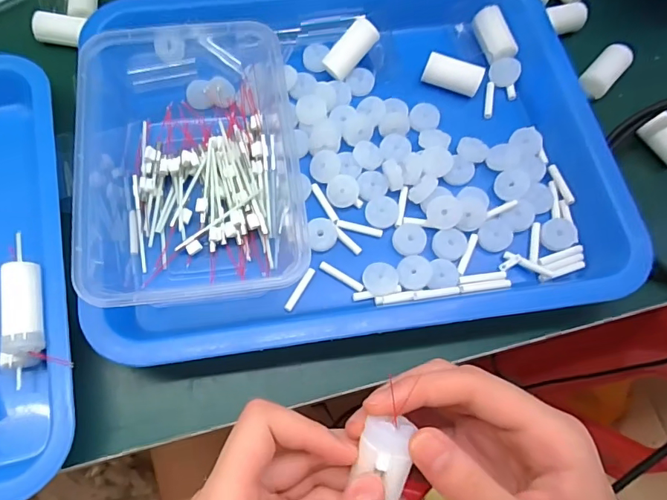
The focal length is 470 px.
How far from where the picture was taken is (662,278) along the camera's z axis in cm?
32.0

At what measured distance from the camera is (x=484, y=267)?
312 mm

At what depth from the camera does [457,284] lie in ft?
0.98

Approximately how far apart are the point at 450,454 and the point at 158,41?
12.87 inches

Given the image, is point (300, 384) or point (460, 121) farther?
point (460, 121)

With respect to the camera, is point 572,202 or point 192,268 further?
point 572,202

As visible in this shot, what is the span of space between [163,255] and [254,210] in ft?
0.21

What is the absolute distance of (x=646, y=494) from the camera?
1042mm

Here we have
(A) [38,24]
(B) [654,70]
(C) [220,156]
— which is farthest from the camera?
(B) [654,70]

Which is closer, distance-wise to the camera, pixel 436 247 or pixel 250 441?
pixel 250 441

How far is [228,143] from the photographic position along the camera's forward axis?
30.2cm

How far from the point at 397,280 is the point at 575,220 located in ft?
0.42

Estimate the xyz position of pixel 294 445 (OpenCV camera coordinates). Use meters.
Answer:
(-0.016, 0.076, 0.177)

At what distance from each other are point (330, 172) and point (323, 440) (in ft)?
0.60

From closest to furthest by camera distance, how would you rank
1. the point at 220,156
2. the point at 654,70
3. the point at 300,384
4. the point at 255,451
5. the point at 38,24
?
1. the point at 255,451
2. the point at 300,384
3. the point at 220,156
4. the point at 38,24
5. the point at 654,70

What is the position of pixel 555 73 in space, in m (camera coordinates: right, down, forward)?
(0.149, -0.119, 0.345)

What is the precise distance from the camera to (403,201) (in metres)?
0.32

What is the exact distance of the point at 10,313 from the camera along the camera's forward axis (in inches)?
8.97

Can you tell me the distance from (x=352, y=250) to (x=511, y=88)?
180mm

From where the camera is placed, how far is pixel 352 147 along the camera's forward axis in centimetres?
32.5

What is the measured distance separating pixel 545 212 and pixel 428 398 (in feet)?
0.64

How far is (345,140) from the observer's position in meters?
0.33

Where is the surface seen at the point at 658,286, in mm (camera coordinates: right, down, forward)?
(202, 24, 319)
